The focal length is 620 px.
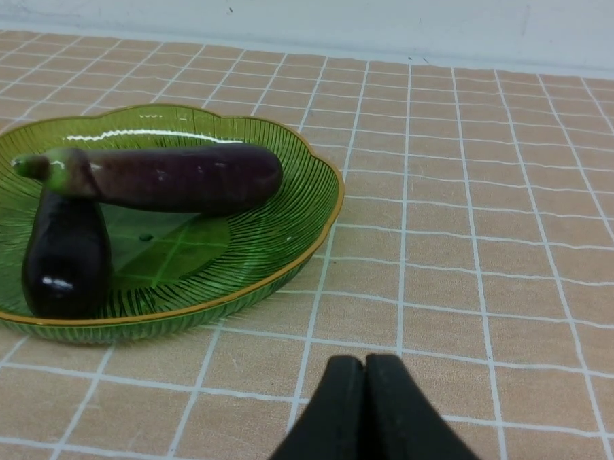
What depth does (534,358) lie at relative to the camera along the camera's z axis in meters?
0.32

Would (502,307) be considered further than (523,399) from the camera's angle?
Yes

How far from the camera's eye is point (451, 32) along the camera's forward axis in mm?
711

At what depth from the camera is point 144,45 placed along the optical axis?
742 mm

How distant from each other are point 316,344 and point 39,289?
14.3 cm

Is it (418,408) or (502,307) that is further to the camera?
(502,307)

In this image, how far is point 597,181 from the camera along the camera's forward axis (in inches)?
19.02

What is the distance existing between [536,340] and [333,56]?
1.600ft

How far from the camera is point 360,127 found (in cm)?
56.4

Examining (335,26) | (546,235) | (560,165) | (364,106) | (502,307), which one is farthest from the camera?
(335,26)

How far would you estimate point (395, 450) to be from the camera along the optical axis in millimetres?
82

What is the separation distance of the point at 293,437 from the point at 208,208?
33.5cm

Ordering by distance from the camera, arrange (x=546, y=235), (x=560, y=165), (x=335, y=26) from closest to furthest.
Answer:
1. (x=546, y=235)
2. (x=560, y=165)
3. (x=335, y=26)

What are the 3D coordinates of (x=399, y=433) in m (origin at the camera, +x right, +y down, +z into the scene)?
(0.013, 0.028, 0.085)

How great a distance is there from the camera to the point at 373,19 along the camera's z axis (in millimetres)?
717

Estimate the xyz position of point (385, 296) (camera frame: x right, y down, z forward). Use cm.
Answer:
(4.6, 3.9, 35.9)

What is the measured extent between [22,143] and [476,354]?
0.34m

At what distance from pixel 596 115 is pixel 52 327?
53.0cm

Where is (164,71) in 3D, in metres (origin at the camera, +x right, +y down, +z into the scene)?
(-0.151, -0.169, 0.672)

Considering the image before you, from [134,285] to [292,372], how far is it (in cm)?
11.5

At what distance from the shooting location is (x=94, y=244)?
0.35 m

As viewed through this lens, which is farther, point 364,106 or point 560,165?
point 364,106

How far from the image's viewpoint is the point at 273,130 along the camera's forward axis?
0.46 meters
